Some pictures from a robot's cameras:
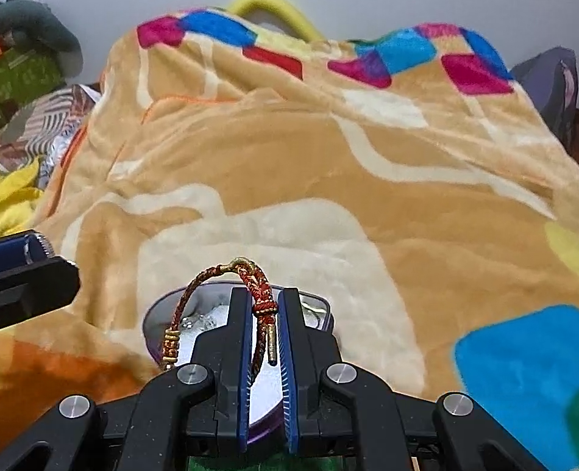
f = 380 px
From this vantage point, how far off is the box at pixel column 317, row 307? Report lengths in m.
0.193
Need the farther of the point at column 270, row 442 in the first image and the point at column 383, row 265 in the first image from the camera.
point at column 383, row 265 in the first image
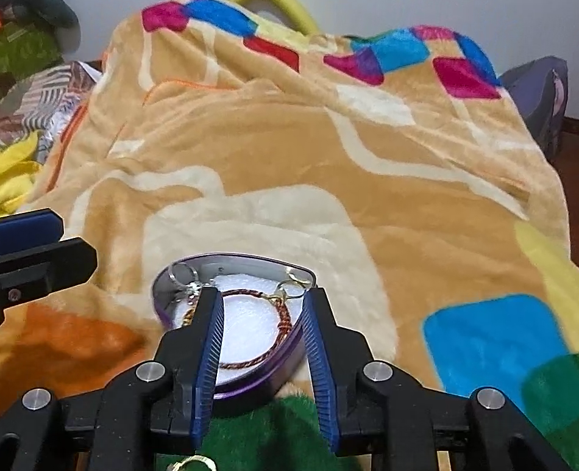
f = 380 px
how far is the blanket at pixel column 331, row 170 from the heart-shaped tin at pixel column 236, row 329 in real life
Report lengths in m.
0.167
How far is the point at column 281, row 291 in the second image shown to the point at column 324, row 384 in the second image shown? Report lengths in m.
0.148
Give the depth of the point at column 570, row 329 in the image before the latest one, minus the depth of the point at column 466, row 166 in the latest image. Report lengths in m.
-0.272
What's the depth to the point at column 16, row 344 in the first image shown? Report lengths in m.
0.187
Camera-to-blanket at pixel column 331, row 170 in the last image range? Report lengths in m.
0.319
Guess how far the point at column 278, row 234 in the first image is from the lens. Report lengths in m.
0.272
